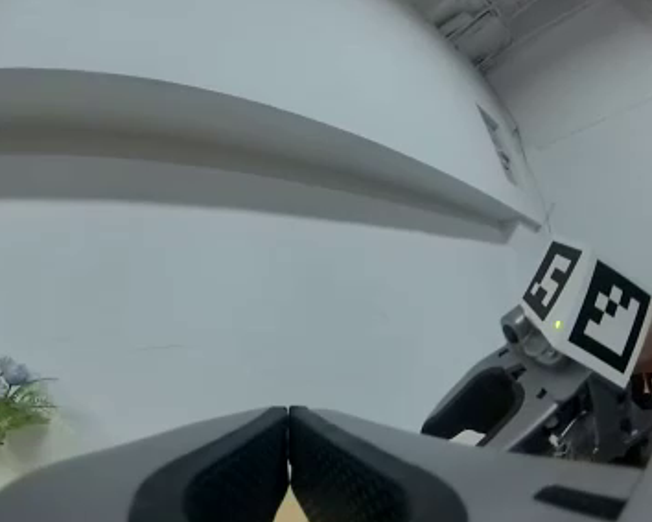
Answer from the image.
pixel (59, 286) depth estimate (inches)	13
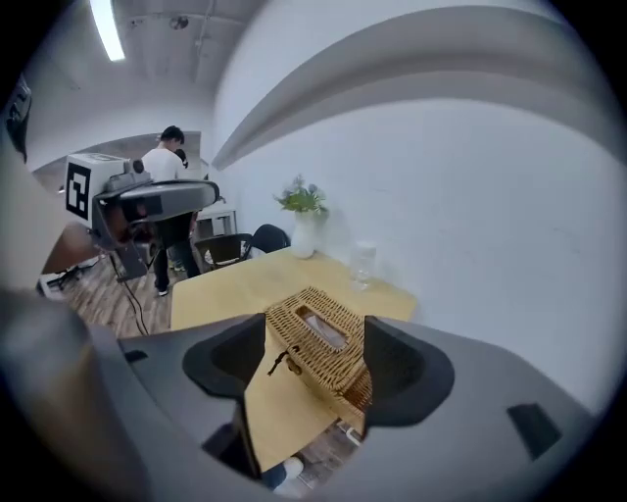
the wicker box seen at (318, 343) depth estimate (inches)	8
